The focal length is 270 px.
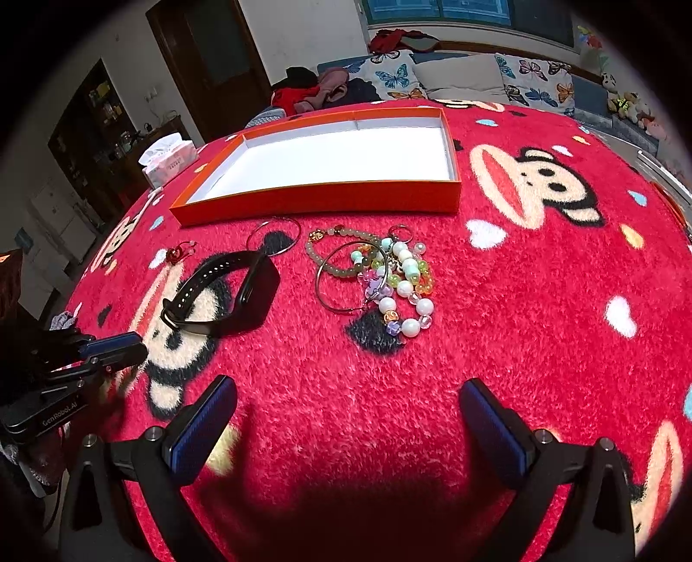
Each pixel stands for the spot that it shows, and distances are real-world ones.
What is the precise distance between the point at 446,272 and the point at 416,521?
0.458 ft

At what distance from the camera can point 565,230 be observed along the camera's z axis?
153 mm

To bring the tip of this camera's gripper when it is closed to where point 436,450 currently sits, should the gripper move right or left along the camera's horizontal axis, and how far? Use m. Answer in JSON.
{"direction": "right", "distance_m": 0.039}

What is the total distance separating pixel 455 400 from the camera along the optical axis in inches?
4.37

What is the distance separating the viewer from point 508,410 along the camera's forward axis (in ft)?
0.255

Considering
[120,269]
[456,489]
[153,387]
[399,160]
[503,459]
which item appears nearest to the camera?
[503,459]

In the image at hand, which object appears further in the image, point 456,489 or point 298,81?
point 298,81

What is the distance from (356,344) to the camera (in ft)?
0.459

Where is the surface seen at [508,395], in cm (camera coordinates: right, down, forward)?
(7.7, 4.6, 10.4)

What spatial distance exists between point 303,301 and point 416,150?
0.691 ft

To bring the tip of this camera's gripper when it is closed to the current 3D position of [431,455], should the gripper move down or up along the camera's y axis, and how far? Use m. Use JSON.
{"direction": "down", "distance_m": 0.033}

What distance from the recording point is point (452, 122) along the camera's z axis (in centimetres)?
29.0

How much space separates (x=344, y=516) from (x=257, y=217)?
0.242 m

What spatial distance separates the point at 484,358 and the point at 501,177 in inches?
7.36

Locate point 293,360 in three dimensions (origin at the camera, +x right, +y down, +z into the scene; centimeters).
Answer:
(-2.9, 3.4, 14.1)

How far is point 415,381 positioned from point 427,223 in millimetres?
120

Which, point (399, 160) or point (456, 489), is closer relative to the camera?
point (456, 489)

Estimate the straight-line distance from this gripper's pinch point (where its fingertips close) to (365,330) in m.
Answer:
0.027

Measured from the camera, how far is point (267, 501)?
98mm

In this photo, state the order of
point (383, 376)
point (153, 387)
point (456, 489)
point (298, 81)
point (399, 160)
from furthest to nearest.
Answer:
point (298, 81)
point (399, 160)
point (153, 387)
point (383, 376)
point (456, 489)

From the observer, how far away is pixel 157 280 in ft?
0.727

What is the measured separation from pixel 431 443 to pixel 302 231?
17.8cm

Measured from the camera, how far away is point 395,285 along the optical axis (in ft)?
0.514

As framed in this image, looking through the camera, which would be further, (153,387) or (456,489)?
(153,387)

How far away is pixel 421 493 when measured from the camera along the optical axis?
89 mm

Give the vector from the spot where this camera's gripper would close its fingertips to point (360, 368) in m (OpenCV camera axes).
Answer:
(0.006, -0.001, 0.001)

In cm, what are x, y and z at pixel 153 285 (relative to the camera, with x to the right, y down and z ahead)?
(-19.7, -1.3, 21.9)
